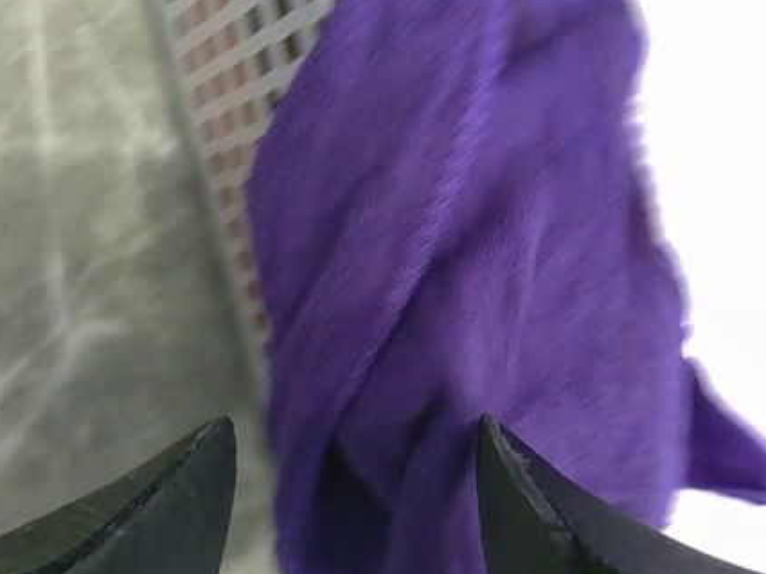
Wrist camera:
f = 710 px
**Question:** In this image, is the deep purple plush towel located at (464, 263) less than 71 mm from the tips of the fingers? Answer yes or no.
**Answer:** yes

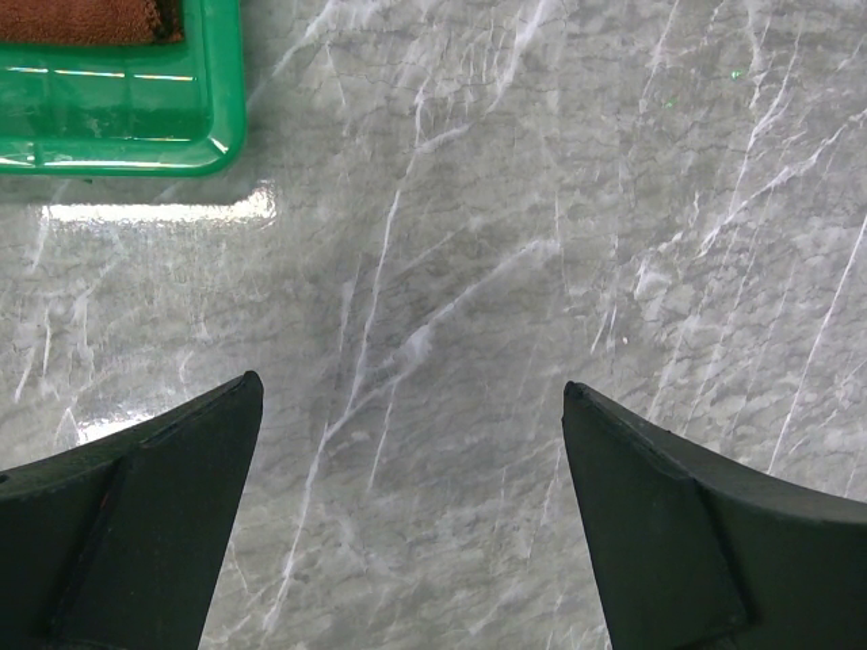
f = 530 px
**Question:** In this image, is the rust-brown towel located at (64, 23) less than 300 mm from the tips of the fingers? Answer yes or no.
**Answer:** yes

